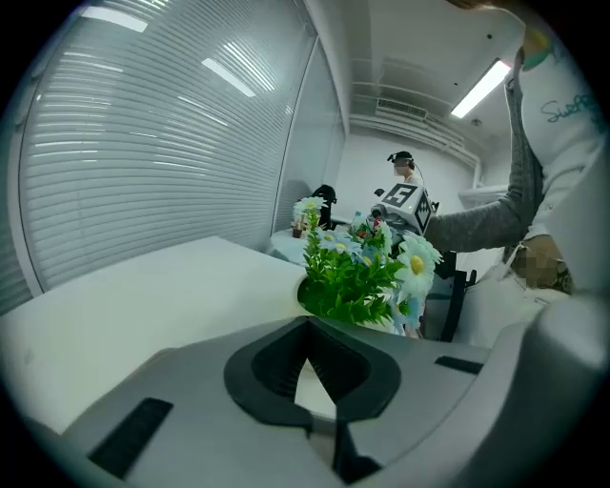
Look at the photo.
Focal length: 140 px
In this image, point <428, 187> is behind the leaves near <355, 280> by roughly 87.4 inches.
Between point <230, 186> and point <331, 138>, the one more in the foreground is point <230, 186>.
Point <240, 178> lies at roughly 23.8 inches from the camera.
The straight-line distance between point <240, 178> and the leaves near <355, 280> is 26.9 inches.
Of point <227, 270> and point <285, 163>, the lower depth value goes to point <227, 270>.
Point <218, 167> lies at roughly 18.8 inches from the camera.
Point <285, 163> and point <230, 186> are 18.4 inches apart.
